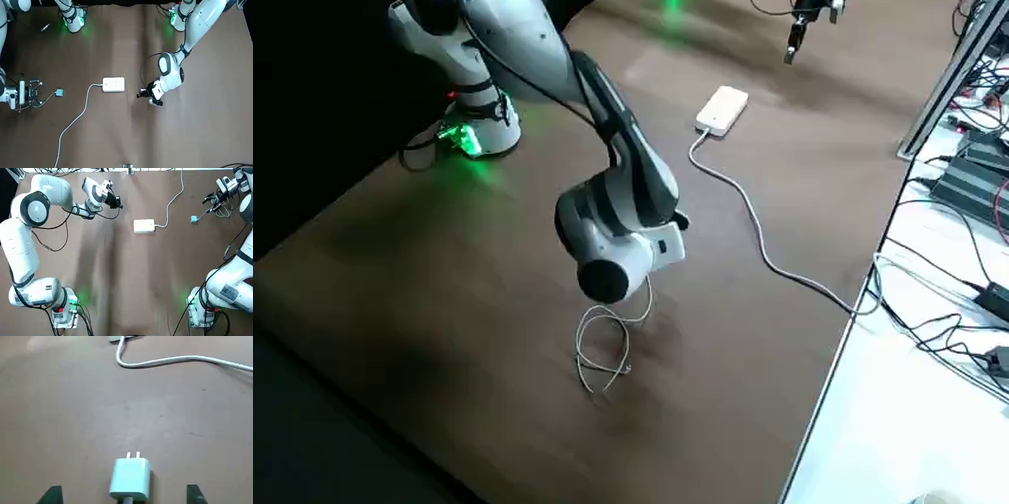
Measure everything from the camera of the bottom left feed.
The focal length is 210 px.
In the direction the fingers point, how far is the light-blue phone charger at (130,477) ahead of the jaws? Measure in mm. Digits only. 77
